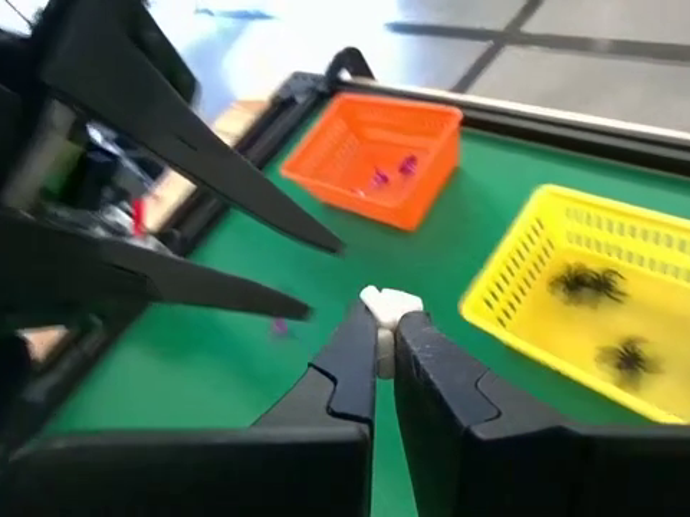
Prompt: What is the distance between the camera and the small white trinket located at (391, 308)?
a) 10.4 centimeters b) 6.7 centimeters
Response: a

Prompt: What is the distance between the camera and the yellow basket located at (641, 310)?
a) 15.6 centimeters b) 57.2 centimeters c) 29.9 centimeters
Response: c

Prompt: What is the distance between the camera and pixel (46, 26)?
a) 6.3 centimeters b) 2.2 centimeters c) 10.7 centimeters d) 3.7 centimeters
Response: c

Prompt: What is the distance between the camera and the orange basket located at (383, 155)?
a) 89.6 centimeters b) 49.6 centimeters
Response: b

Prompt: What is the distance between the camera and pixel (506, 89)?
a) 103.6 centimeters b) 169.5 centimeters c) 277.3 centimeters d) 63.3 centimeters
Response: b

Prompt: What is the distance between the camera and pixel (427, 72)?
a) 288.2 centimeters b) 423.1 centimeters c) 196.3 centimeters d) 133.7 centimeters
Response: c

